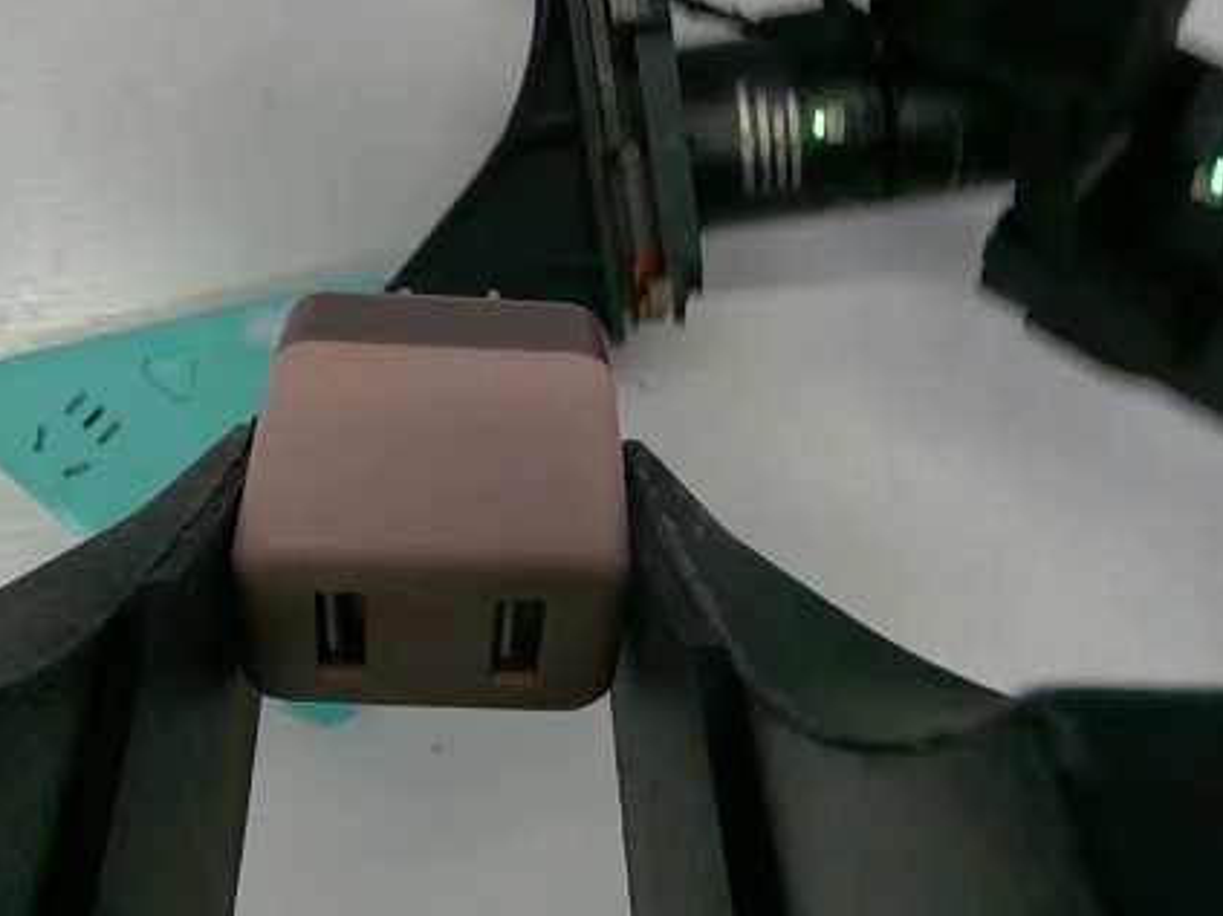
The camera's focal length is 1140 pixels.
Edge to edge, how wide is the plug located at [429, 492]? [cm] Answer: 3.9 cm.
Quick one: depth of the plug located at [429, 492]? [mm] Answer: 115 mm.
